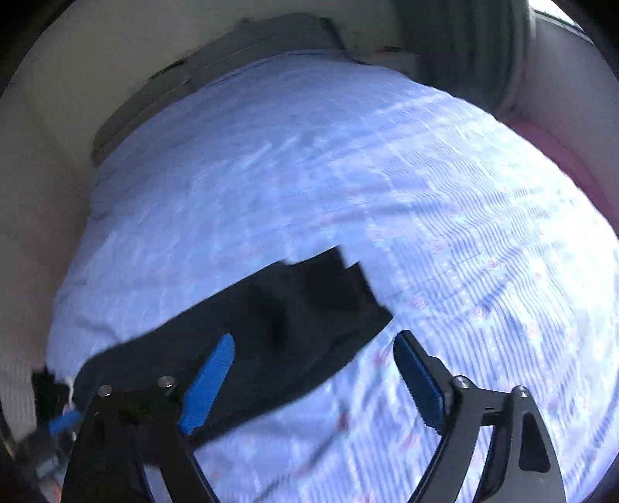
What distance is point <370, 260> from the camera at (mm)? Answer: Seen from the camera, point <370, 260> lies at a depth of 248 mm.
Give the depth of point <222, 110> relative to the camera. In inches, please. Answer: From the lens, point <222, 110> is about 29.6 in away.
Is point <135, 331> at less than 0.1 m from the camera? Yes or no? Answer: No.
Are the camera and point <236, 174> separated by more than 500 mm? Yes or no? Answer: No.
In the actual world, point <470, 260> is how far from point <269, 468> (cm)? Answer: The vector from point <470, 260> to point <269, 468> has a length of 29.5 cm.
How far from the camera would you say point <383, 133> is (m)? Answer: Point <383, 133> lies at roughly 0.370 m from the camera.
